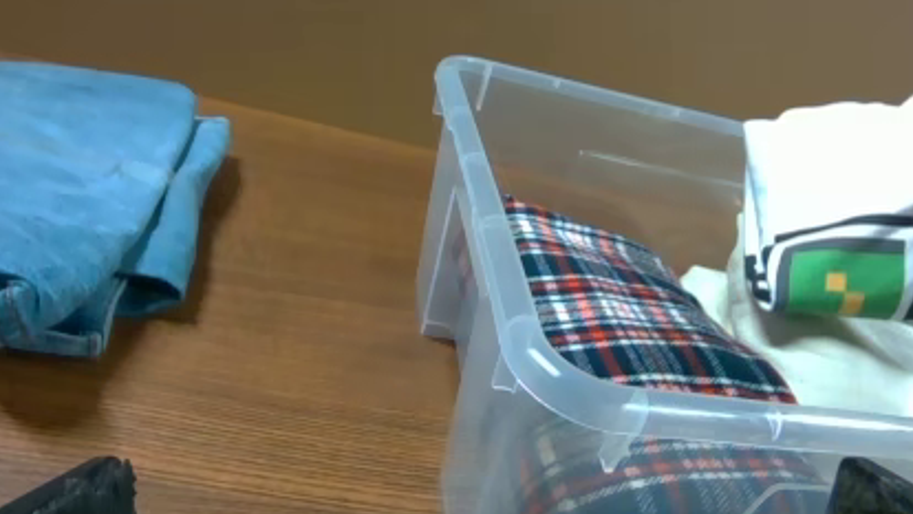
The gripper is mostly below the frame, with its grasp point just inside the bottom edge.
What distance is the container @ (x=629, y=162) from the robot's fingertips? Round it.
37cm.
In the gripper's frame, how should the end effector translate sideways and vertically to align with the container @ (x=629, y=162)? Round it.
9cm right / 8cm down.
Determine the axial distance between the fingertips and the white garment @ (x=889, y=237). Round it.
24cm.
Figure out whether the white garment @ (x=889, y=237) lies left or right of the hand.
Right.
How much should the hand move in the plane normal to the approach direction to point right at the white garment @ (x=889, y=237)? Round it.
19cm right / 8cm down.
